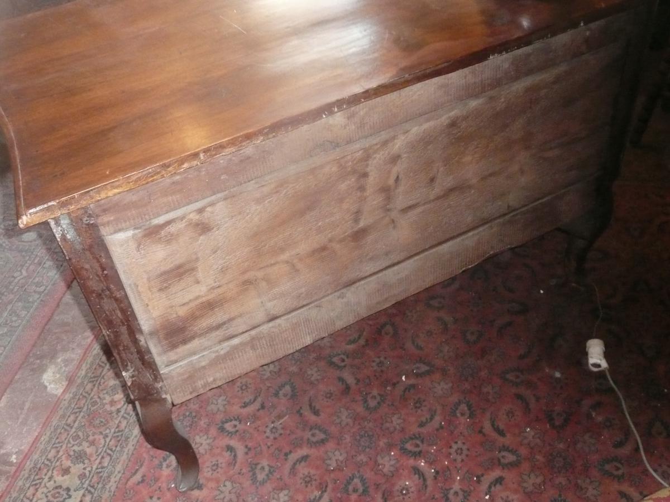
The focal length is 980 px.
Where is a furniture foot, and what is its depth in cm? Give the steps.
Location: (168, 438)
Edges: (145, 398), (195, 485)
Apparent size = sqrt((195 - 145)^2 + (485 - 398)^2) = 100 px
Actual size: about 16.0 cm
Distance = focal length * actual size / apparent size = 980 * 16.0 / 100 = 156.8 cm
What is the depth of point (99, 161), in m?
1.319
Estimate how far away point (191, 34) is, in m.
1.577
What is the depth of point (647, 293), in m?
2.003
